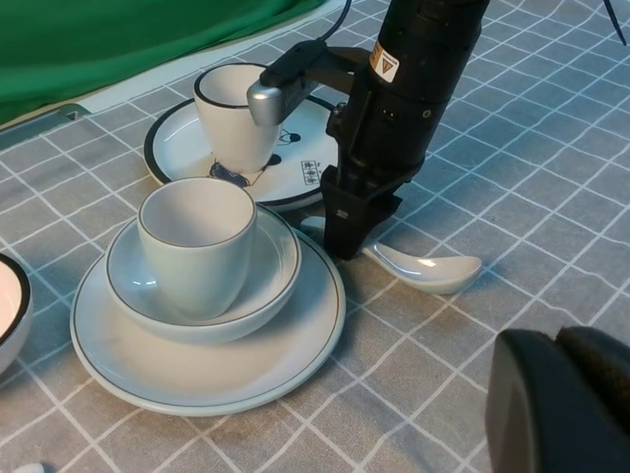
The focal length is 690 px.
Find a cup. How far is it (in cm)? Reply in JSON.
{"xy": [196, 216], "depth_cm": 45.4}
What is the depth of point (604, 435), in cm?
8.6
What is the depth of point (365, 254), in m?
0.523
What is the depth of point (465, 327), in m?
0.471
